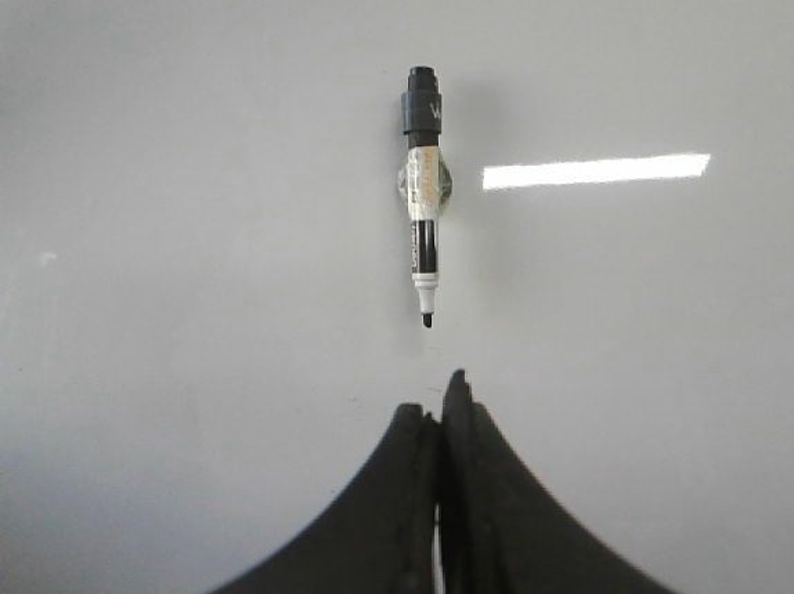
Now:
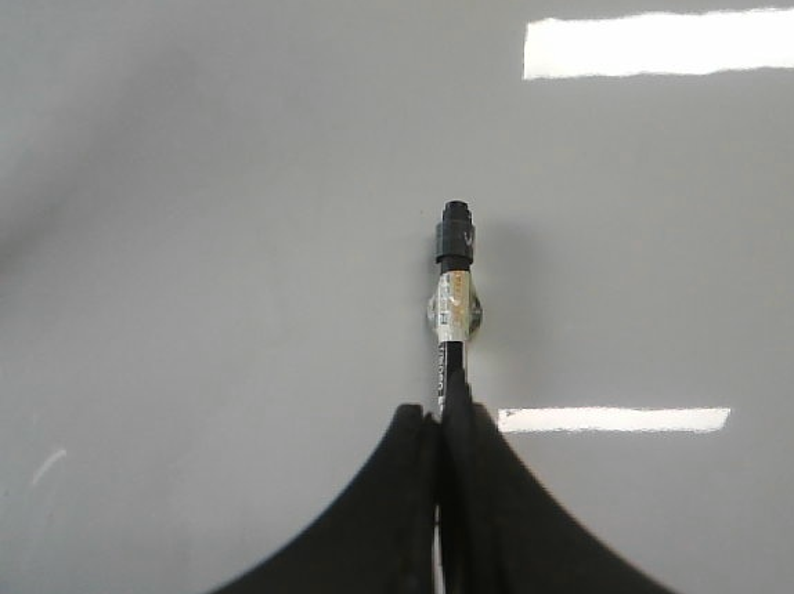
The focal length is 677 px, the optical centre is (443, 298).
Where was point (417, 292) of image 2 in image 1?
[385, 160]
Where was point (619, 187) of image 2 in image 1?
[594, 34]
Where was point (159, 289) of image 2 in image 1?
[121, 166]
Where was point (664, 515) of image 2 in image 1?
[618, 362]
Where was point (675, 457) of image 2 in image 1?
[632, 311]
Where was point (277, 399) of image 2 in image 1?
[257, 273]
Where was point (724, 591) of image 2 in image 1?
[665, 421]
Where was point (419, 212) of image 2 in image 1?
[382, 71]
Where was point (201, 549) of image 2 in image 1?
[207, 406]
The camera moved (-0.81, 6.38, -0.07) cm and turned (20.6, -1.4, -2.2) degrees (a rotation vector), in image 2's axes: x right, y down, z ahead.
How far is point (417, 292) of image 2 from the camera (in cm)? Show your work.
In image 1: (385, 160)
Lens distortion: small
Without the rotation = (385, 160) rotated by (-20.6, 1.4, 2.2) degrees = (403, 404)
Disparity in y = 404 − 292 = 112 px
Pixels from centre = 404 − 298 = 106 px
Depth = (focal length × move down − pixels from centre × move ahead) / disparity = (677 × 6.38 − 106 × (-0.07)) / 112 = (4319.26 − (-7.42)) / 112 = 4326.68 / 112 = 38.6 cm
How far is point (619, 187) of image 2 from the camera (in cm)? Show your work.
In image 1: (594, 34)
Lens distortion: small
Without the rotation = (594, 34) rotated by (-20.6, 1.4, 2.2) degrees = (606, 295)
Disparity in y = 295 − 187 = 108 px
Pixels from centre = 295 − 298 = -3 px
Depth = (focal length × move down − pixels from centre × move ahead) / disparity = (677 × 6.38 − (-3) × (-0.07)) / 108 = (4319.26 − 0.21) / 108 = 4319.05 / 108 = 40.0 cm
